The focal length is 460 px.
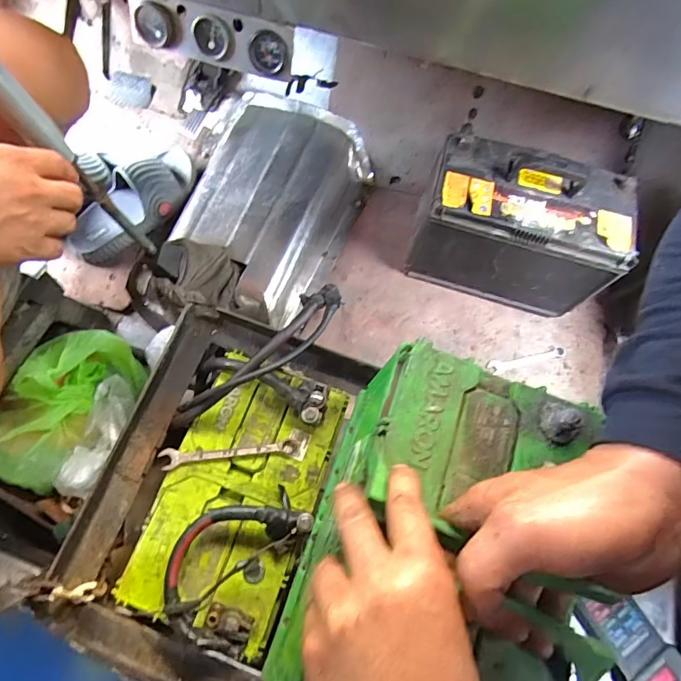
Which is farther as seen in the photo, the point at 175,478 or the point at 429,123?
the point at 429,123

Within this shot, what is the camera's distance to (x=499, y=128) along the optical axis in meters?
0.841

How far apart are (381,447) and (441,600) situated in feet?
0.398

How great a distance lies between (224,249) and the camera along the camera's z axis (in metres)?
0.725

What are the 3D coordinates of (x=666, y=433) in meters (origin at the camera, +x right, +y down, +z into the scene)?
(0.162, 0.045, 0.243)

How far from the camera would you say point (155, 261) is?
0.648 meters

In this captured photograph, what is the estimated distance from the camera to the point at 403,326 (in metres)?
0.831

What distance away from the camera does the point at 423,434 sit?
0.350 m

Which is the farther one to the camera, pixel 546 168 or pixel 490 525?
pixel 546 168

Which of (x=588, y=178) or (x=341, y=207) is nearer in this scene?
(x=588, y=178)

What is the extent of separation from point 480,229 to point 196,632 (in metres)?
0.616

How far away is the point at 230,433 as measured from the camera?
0.541 m

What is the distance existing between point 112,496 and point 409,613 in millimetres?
408

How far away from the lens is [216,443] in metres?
0.533

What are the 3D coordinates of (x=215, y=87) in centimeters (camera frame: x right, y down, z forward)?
(-23.8, -47.9, 82.9)

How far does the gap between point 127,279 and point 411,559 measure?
73.6 centimetres

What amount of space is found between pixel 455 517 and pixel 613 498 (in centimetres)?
9.3

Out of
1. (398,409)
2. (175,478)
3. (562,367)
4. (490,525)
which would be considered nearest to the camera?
(490,525)

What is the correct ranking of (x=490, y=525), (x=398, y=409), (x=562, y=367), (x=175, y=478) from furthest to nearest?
(x=562, y=367) → (x=175, y=478) → (x=398, y=409) → (x=490, y=525)

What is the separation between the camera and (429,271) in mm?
807

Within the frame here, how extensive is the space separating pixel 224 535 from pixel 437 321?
50.9 cm

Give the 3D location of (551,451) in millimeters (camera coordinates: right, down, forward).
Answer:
(158, 83, 361)

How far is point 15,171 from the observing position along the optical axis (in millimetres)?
322
